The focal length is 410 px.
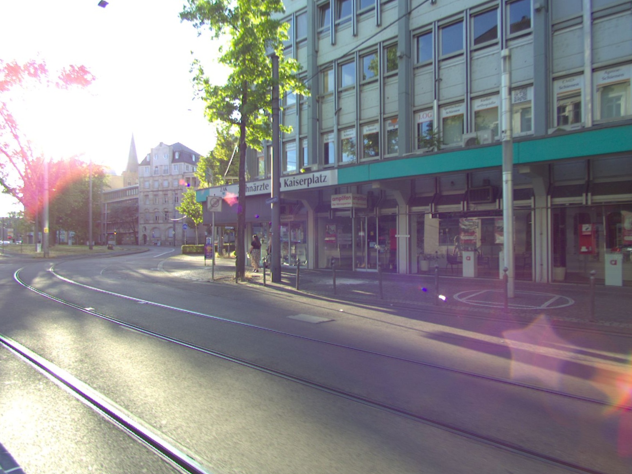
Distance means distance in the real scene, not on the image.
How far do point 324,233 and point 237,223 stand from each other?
4090 millimetres

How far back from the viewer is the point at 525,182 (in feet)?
37.7

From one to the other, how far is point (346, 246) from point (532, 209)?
7.18 m

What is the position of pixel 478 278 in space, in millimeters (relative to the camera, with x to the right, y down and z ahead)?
(5652, 1394, 14360)

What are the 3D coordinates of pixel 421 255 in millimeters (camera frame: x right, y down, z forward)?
(4073, 703, 15875)

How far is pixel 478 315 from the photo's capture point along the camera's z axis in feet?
30.0

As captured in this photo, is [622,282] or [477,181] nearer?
[622,282]

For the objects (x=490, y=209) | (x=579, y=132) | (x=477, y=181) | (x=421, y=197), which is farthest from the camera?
(x=421, y=197)

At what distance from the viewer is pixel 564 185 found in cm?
1268

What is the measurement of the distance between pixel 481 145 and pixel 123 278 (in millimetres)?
17412

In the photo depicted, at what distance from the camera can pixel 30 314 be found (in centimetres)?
904

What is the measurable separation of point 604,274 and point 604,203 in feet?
10.1

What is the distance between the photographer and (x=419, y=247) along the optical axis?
16.1 meters

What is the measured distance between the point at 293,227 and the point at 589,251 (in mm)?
11619

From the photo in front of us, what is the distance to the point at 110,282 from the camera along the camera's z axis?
17895 millimetres

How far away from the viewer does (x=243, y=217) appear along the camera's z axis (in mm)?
15318

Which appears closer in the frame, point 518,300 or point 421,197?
point 518,300

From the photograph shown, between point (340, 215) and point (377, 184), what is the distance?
2.49 m

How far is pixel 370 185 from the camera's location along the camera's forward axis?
13777 millimetres

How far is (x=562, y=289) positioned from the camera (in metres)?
12.9

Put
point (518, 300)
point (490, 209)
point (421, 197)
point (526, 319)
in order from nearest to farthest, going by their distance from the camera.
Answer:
point (526, 319), point (518, 300), point (490, 209), point (421, 197)

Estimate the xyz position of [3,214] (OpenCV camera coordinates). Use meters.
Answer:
(-37.76, -2.61, 47.76)
